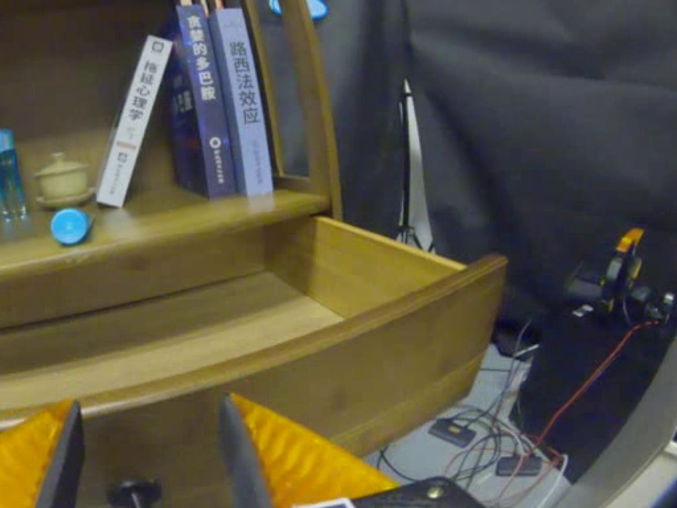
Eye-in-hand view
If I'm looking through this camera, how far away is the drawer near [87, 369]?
0.316 meters.
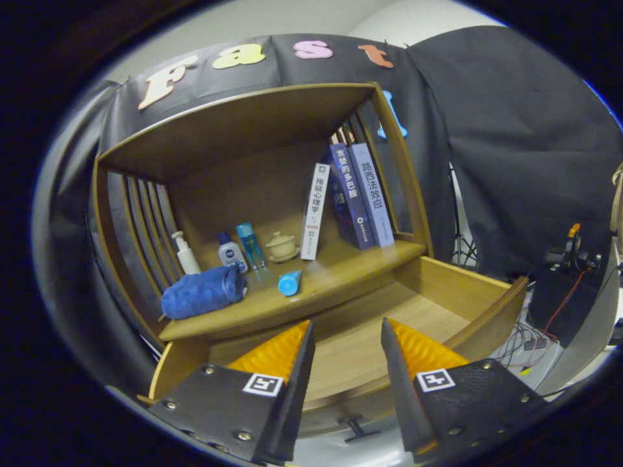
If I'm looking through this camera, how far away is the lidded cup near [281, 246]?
0.527 meters.
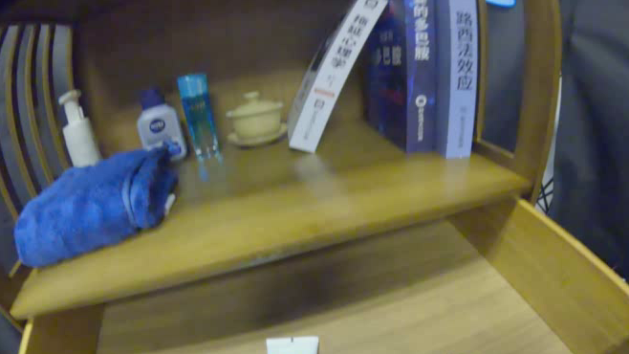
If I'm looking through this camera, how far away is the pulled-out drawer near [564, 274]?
0.200 meters.
